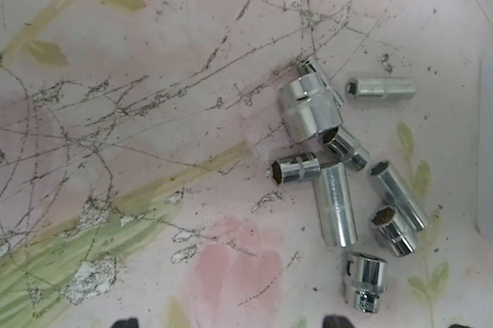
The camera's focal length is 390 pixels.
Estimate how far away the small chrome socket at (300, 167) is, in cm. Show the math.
Physical span ≈ 2.9 cm
Edges: (271, 173), (319, 164)
Span in the image = √((319 − 271)² + (173 − 164)²) = 49 px
Depth = focal length × physical span / span in the image = 390 × 2.9 / 49 = 23.1 cm
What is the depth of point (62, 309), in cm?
19.3
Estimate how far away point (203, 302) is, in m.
0.217
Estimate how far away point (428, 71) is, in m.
0.286
